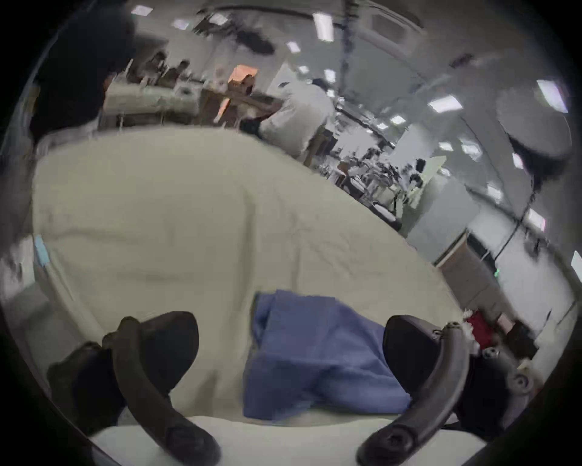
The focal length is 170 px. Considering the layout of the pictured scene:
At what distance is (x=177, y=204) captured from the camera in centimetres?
25.0

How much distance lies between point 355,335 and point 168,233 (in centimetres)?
30.5

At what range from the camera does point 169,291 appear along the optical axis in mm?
148

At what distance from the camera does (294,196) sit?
53.8cm

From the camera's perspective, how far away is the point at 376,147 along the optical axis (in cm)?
311.7

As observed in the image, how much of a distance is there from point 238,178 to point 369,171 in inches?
148.53

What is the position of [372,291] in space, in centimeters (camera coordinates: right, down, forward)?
(18.4, 13.1, 34.9)

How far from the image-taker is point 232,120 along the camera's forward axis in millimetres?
2144

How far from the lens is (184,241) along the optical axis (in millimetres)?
206

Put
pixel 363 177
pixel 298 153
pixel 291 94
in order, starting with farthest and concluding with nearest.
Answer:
pixel 363 177 → pixel 298 153 → pixel 291 94

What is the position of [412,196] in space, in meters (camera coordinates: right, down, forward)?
(2.604, -0.798, 3.073)

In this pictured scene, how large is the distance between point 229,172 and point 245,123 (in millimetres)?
1272

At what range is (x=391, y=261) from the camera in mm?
562

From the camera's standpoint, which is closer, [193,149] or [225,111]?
[193,149]

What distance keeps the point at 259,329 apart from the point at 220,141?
2.498ft

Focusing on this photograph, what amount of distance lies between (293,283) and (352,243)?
0.291m

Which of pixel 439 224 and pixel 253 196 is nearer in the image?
pixel 253 196

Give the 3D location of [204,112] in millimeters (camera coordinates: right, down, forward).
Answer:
(-1189, -1650, 1778)

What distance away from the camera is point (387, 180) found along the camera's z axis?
11.081 feet

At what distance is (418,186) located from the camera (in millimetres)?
2460

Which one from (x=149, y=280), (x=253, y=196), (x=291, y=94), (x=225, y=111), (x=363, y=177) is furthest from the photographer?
(x=363, y=177)

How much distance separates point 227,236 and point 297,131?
4.129 ft

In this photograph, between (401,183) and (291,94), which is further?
(401,183)
